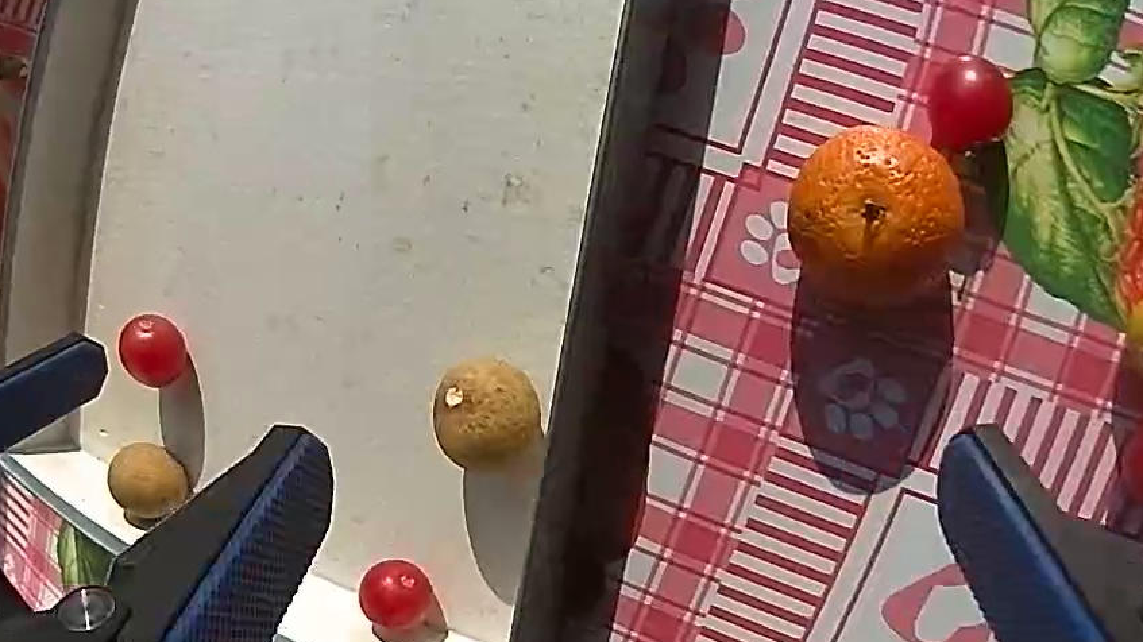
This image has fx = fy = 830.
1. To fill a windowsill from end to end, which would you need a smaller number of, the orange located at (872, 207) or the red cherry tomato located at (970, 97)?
The orange.
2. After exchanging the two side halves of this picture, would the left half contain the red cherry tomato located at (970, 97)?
Yes.
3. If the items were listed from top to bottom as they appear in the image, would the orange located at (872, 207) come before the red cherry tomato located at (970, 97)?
No.
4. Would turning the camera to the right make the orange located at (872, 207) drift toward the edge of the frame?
No.
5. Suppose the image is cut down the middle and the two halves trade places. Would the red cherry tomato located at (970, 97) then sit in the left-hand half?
Yes.
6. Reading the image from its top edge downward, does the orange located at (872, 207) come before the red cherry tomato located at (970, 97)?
No.
